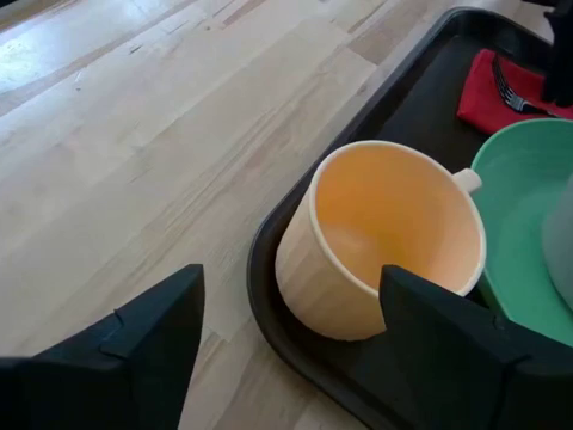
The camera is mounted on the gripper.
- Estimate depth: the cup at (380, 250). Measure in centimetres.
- 25.4 centimetres
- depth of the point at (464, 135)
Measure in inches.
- 14.0 inches
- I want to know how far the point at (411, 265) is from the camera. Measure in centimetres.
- 23.5 centimetres
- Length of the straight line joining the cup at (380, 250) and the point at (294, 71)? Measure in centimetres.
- 18.9 centimetres
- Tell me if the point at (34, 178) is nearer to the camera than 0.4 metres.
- yes
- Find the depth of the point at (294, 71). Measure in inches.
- 13.8 inches
